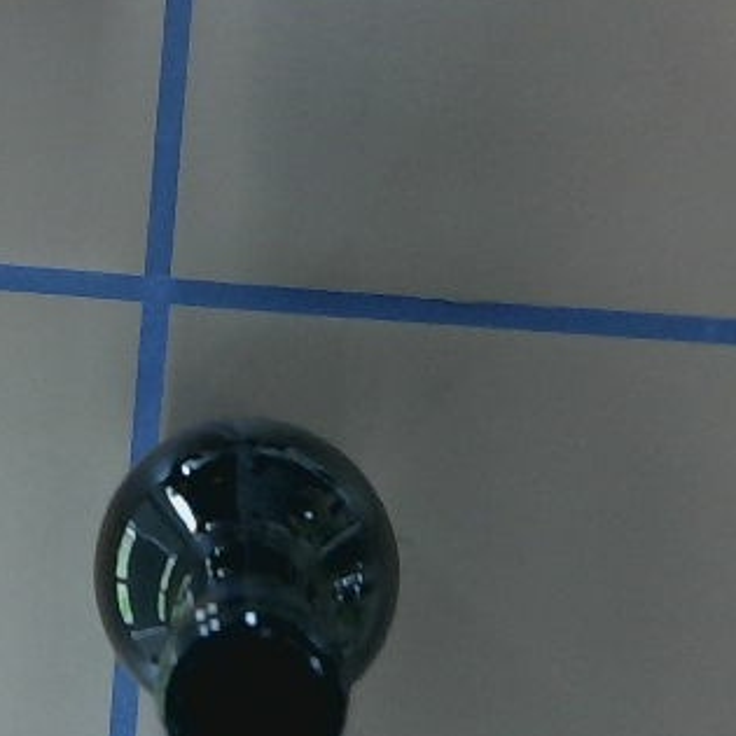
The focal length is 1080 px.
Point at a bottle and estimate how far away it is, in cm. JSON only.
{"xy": [290, 606], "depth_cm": 16.5}
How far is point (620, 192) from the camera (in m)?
0.402
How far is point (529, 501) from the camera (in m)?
0.402
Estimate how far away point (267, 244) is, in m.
0.403
